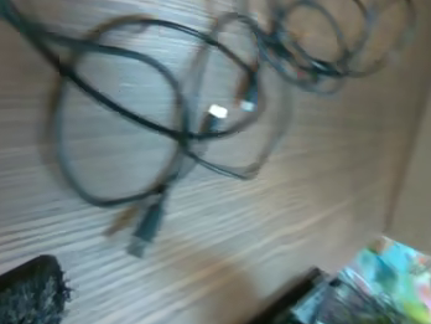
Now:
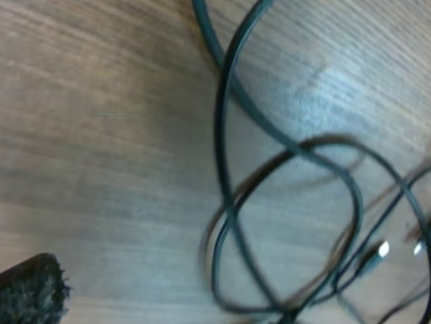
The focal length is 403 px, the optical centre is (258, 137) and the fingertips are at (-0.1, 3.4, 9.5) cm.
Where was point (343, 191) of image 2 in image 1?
[152, 74]
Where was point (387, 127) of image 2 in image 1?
[160, 6]
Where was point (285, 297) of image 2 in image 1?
[151, 182]
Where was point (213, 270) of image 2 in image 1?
[68, 175]
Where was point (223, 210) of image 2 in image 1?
[51, 118]
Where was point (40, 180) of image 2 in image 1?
out of view
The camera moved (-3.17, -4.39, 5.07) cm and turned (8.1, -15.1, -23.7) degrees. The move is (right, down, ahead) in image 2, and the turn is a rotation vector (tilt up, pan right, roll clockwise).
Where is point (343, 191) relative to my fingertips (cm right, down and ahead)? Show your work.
Same point in image 1: (152, 74)
Lens distortion: small
With the camera's turn undone = (152, 74) rotated by (-8.1, 15.1, 23.7) degrees = (280, 117)
Disparity in y = 117 − 191 = -74 px
Pixels from centre = 117 − 137 = -20 px
Depth = (focal length × move down − pixels from centre × move ahead) / disparity = (403 × (-4.39) − (-20) × 5.07) / (-74) = (-1769.17 − (-101.4)) / (-74) = -1667.77 / (-74) = 22.5 cm
Right of the camera = (x − centre x) × depth / focal length = (343 − 258) × 22.5 / 403 = 4.7 cm
Down from the camera = (y − centre y) × depth / focal length = (191 − 137) × 22.5 / 403 = 3.0 cm
From the fingertips = (right, down, depth) − fingertips = (4.7, 3.0, 22.5) − (-0.1, 3.4, 9.5) = (4.8, -0.4, 13.0) cm
Between the fingers? no
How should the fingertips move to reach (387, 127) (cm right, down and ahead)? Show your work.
Same point in image 1: (160, 6)
Lens distortion: small
With the camera's turn undone = (160, 6) rotated by (-8.1, 15.1, 23.7) degrees = (313, 61)
Disparity in x = 313 − 387 = -74 px
Pixels from centre = 313 − 258 = 55 px
Depth = (focal length × move right − pixels from centre × move ahead) / disparity = (403 × (-3.17) − 55 × 5.07) / (-74) = (-1277.51 − 278.85) / (-74) = -1556.36 / (-74) = 21.0 cm
Right of the camera = (x − centre x) × depth / focal length = (387 − 258) × 21.0 / 403 = 6.7 cm
Down from the camera = (y − centre y) × depth / focal length = (127 − 137) × 21.0 / 403 = -0.5 cm
From the fingertips = (right, down, depth) − fingertips = (6.7, -0.5, 21.0) − (-0.1, 3.4, 9.5) = (6.8, -3.9, 11.5) cm
Between the fingers? no
